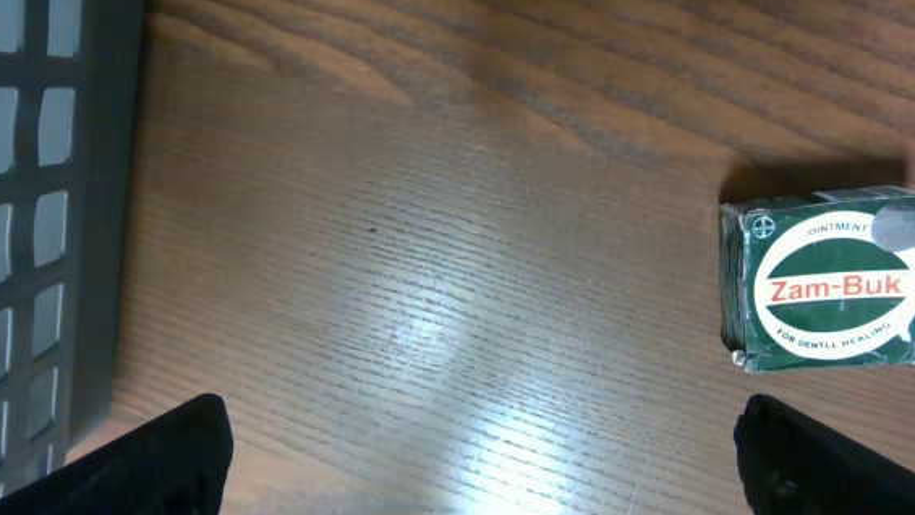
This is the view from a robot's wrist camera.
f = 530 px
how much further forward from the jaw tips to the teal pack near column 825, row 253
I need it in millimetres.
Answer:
92 millimetres
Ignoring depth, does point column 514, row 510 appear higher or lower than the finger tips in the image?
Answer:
lower
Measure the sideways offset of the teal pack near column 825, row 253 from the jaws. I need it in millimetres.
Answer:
122 millimetres to the right
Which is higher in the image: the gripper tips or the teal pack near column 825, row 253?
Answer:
the teal pack near column 825, row 253
